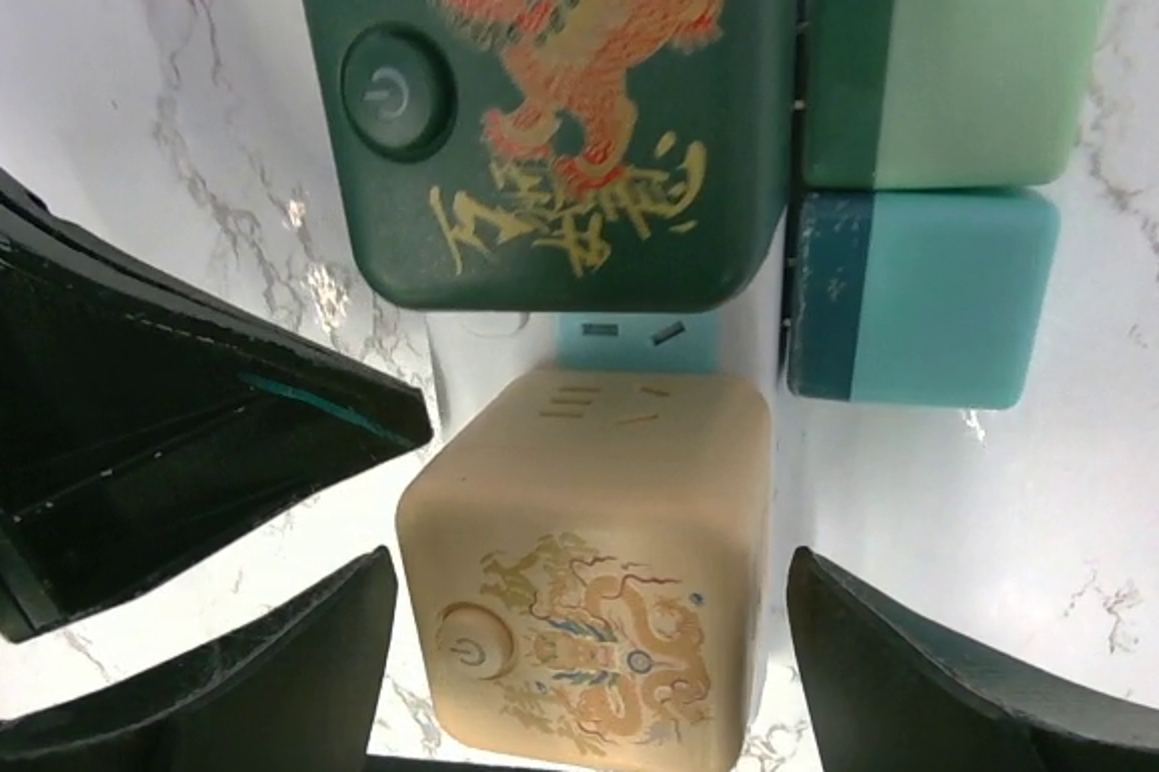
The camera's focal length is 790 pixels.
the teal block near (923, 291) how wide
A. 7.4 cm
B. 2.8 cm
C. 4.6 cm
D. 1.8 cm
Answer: C
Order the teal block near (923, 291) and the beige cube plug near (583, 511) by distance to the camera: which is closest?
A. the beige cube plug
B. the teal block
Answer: A
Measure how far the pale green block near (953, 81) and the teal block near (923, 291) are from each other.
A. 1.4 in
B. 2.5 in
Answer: A
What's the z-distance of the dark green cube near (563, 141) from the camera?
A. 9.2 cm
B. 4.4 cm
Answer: A
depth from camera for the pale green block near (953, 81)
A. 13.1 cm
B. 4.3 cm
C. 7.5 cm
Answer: A
